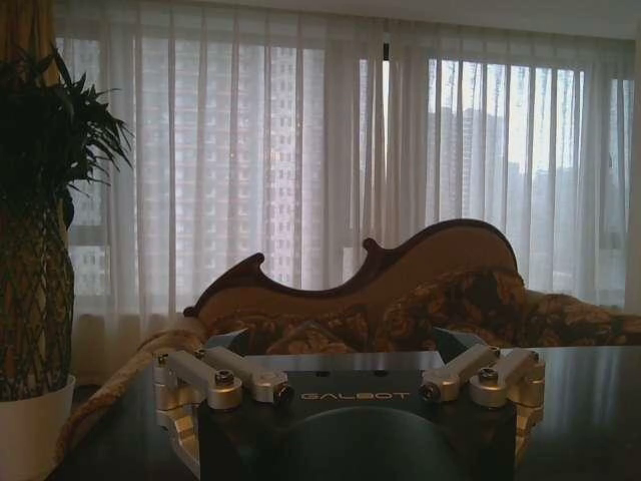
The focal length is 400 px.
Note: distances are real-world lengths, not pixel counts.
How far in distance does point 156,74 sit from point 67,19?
22.48 inches

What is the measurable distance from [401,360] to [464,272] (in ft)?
4.188

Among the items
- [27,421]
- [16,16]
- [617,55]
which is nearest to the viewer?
[27,421]

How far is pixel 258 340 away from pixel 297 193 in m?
1.138

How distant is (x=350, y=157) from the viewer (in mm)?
2529

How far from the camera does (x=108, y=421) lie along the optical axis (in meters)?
0.462

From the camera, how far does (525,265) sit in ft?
8.925

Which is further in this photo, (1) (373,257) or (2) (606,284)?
(2) (606,284)

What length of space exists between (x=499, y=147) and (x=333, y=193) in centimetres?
120.9

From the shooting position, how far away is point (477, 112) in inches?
104.87

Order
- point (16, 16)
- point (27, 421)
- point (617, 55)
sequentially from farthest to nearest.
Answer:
point (617, 55), point (16, 16), point (27, 421)

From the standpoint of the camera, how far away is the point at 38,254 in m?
1.594

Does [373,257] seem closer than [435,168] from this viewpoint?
Yes

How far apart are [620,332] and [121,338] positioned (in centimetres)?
247.8

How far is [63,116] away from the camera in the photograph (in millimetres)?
1547

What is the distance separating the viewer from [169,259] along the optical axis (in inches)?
93.91

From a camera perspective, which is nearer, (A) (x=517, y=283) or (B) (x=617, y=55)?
(A) (x=517, y=283)

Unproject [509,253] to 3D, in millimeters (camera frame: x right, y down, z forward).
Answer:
(974, 37, 2039)

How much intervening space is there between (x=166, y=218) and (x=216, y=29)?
1.185m

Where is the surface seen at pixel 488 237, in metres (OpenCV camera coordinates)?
(0.854, -0.041, 2.016)

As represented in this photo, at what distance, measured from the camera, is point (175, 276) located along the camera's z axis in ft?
7.865

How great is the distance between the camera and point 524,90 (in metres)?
2.698

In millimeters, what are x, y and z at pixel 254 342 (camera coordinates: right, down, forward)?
(-268, 387, 1585)
